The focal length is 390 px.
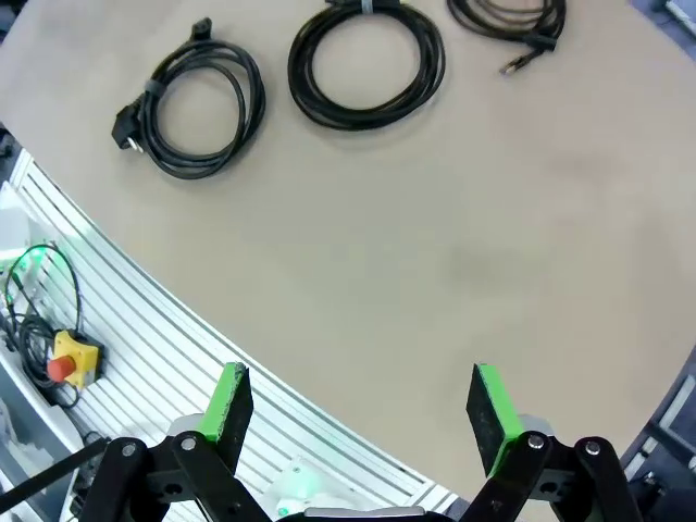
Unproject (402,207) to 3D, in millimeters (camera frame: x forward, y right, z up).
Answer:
(360, 50, 59)

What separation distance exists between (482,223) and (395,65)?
179 millimetres

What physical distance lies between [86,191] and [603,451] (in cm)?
54.1

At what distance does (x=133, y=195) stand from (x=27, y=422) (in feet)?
1.918

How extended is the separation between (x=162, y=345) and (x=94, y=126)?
1.142 ft

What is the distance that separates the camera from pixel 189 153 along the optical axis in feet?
1.270

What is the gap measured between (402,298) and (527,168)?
0.176m

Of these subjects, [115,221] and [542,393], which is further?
[115,221]

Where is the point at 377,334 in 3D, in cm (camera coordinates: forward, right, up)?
(36.9, 2.7, -6.2)

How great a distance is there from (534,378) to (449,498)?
291 millimetres

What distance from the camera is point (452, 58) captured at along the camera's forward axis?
1.133ft

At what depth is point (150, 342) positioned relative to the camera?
571 mm

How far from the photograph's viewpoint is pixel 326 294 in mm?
374

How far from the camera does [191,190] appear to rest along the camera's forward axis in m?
0.389

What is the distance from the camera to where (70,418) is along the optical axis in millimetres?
609

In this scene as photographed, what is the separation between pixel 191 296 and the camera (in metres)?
0.394

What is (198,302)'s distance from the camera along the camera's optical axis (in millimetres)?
393

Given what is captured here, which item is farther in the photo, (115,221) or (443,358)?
(115,221)

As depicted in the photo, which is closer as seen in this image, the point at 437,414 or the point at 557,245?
the point at 557,245

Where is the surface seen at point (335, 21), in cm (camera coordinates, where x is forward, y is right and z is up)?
(35.0, -1.5, 25.9)

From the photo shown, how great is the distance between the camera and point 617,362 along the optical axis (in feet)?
1.105
